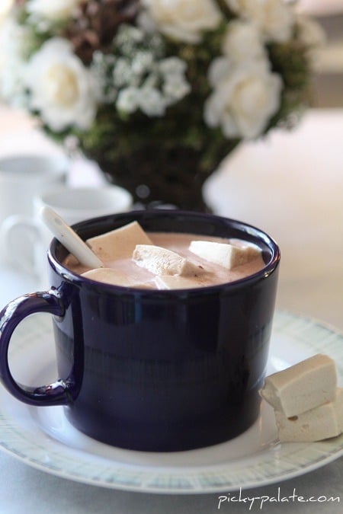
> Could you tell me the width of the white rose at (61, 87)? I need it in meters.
0.054
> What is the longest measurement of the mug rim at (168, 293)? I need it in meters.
0.095
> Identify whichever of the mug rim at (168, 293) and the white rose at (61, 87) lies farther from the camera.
white rose
